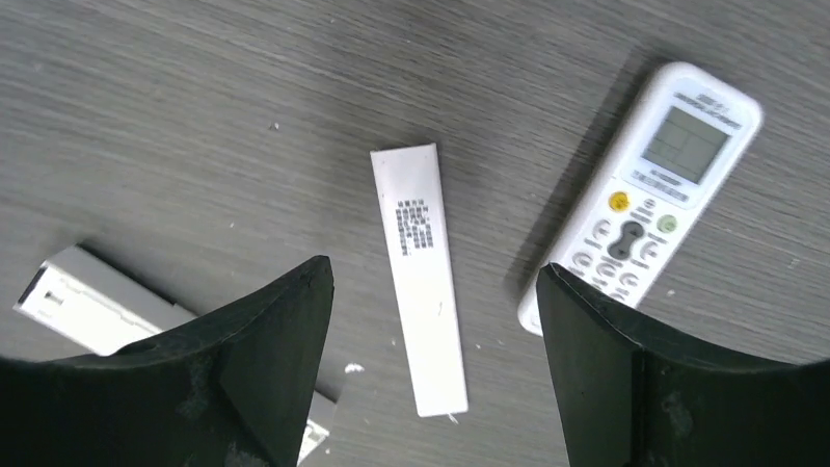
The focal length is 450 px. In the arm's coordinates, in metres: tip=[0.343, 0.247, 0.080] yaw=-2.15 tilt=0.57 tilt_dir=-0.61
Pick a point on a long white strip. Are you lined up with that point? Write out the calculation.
Long white strip: pixel (405, 167)
Spot straight below the gripper: (433, 215)
Offset right in the image ≈ -0.012 m
Offset up in the image ≈ 0.022 m
Image right, in the arm's axes = (cos(yaw), sin(yaw)) = (cos(-2.15), sin(-2.15)) = (-0.547, -0.837)
Image up, in the arm's axes = (-sin(yaw), cos(yaw)) = (0.837, -0.547)
Move = offset right × image right + offset up × image up = -0.012 × (-0.547, -0.837) + 0.022 × (0.837, -0.547) = (0.025, -0.002) m
Target = tip + move = (0.343, 0.247) + (0.025, -0.002) = (0.368, 0.245) m
Length of the move = √(0.025² + (-0.002)²) = 0.025 m
Lined up (within 0.02 m)? 0.025 ≥ 0.02, so no
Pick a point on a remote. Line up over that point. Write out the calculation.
Remote: pixel (692, 123)
Spot straight below the gripper: (433, 215)
Offset right in the image ≈ 0.104 m
Offset up in the image ≈ 0.044 m
Image right, in the arm's axes = (cos(yaw), sin(yaw)) = (cos(-2.15), sin(-2.15)) = (-0.547, -0.837)
Image up, in the arm's axes = (-sin(yaw), cos(yaw)) = (0.837, -0.547)
Move = offset right × image right + offset up × image up = 0.104 × (-0.547, -0.837) + 0.044 × (0.837, -0.547) = (-0.020, -0.111) m
Target = tip + move = (0.343, 0.247) + (-0.020, -0.111) = (0.323, 0.136) m
Length of the move = √((-0.020)² + (-0.111)²) = 0.113 m
Already lined up (within 0.02 m)? 0.113 ≥ 0.02, so no
